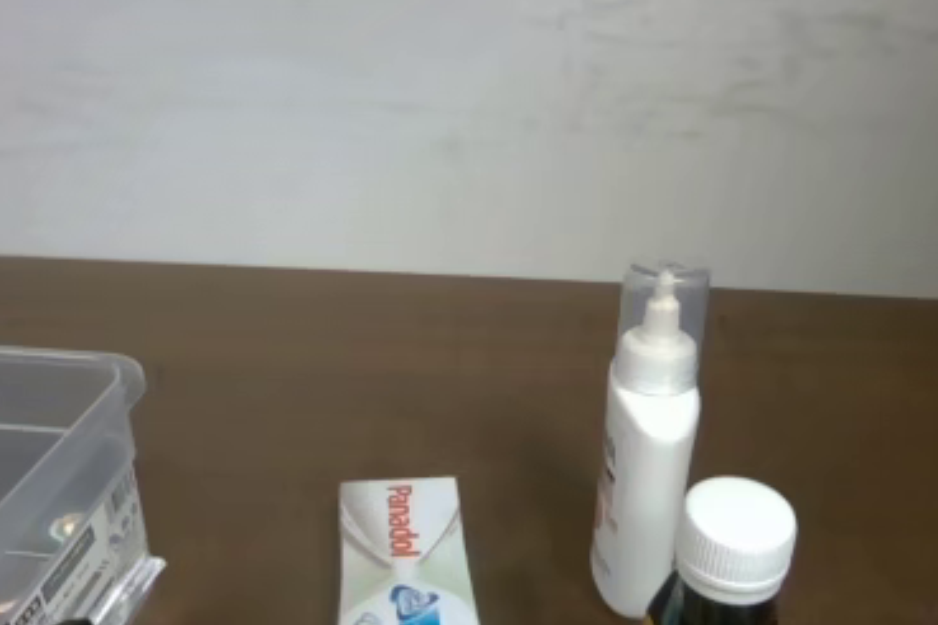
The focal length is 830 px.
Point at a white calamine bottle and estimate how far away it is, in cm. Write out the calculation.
Location: (654, 402)
Opposite edges: (605, 435), (691, 443)
Size in pixels = √((691 - 605)² + (443 - 435)²) = 86 px
Physical size ≈ 3.0 cm
Depth = focal length · physical size / size in pixels = 830 · 3.0 / 86 = 29.0 cm
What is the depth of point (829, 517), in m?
0.389
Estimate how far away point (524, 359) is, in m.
0.521
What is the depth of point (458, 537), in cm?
33.2
